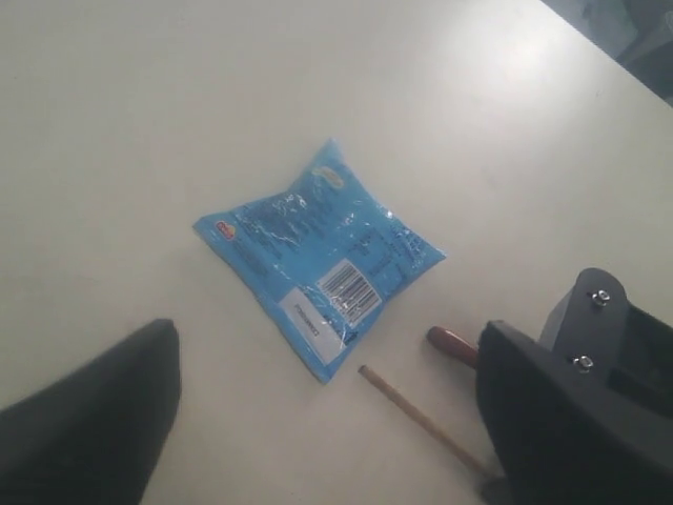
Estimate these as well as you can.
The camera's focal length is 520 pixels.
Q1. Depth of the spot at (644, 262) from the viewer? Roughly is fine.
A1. 20in

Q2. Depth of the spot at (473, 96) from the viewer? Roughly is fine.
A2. 21in

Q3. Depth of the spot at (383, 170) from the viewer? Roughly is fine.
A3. 17in

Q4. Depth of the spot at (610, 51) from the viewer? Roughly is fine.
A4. 52in

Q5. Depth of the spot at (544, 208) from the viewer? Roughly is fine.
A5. 19in

